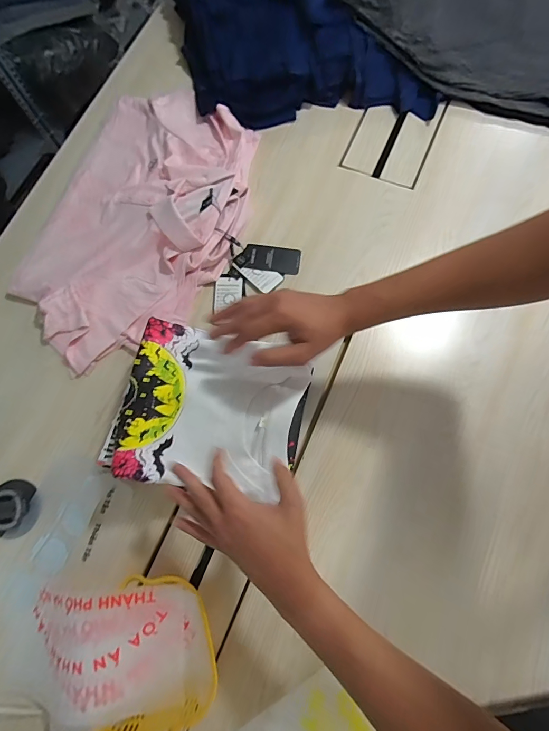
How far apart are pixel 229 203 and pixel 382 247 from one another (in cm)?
28.5

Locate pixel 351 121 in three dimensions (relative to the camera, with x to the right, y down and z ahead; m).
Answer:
(0.151, -0.479, 0.740)

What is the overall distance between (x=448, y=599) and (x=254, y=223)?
26.50 inches

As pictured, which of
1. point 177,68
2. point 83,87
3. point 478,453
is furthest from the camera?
point 83,87

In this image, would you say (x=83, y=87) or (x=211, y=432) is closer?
(x=211, y=432)

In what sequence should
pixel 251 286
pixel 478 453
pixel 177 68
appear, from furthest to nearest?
pixel 177 68 > pixel 251 286 > pixel 478 453

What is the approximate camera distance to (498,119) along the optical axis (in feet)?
2.350

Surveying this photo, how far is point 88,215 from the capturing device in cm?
69.5

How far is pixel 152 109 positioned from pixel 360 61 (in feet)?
1.320

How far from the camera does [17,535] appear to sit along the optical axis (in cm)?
55.5

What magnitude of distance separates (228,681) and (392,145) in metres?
0.933

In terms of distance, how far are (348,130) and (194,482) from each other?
2.342ft

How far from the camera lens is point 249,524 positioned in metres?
0.377

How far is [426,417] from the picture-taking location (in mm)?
584

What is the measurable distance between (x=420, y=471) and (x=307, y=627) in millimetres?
309

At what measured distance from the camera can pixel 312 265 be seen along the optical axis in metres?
0.657

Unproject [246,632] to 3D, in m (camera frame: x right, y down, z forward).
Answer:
(-0.040, 0.374, 0.503)

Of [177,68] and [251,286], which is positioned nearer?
[251,286]

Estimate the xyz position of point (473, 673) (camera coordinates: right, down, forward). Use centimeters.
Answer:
(26.5, 41.1, 47.5)

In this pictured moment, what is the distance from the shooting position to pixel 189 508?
0.427 m

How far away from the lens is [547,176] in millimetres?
676

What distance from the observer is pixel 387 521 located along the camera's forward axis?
54.8 cm

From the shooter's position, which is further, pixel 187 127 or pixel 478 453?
pixel 187 127
